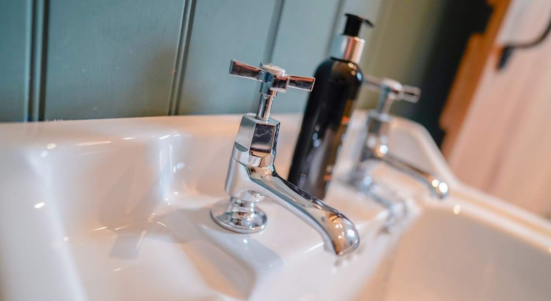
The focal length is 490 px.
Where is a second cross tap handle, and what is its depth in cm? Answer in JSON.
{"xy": [269, 82], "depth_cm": 35.0}
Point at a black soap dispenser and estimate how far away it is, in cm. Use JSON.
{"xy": [328, 111], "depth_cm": 44.7}
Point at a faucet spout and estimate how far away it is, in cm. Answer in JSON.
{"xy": [289, 201], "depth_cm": 35.5}
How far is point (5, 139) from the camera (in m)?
0.32
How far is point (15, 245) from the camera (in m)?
0.29
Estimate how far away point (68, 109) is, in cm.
36.8
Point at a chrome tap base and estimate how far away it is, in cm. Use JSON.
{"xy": [238, 215], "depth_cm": 40.5}
